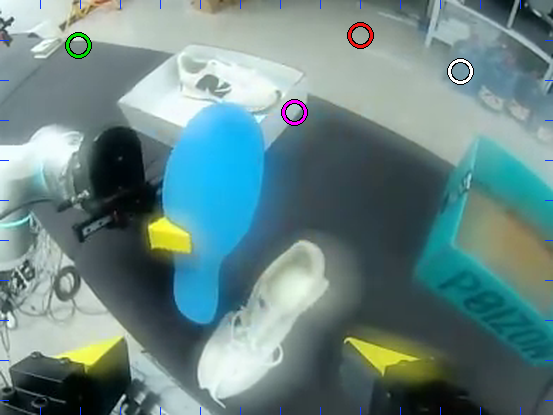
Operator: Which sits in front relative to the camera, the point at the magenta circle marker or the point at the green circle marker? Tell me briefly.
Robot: I'd say the point at the magenta circle marker.
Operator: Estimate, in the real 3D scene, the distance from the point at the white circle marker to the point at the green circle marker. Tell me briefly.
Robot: My estimate is 247 cm.
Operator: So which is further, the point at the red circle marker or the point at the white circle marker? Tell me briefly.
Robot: Probably the point at the red circle marker.
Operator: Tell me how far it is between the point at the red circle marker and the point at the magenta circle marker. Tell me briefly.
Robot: My estimate is 218 cm.
